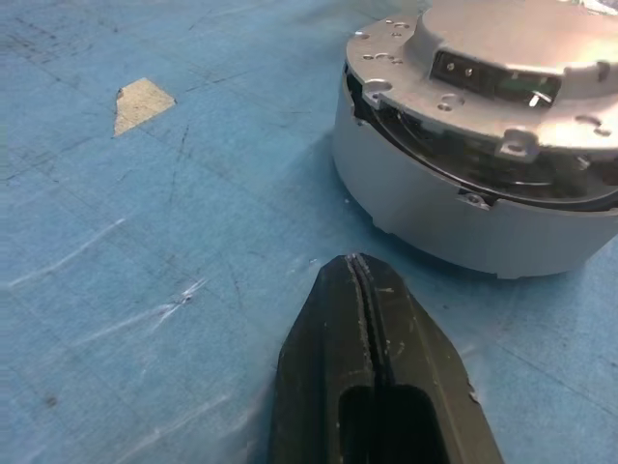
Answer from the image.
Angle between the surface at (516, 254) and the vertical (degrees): 9 degrees
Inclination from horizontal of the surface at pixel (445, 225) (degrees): 81 degrees
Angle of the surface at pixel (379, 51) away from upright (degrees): 84 degrees
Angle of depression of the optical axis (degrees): 51 degrees
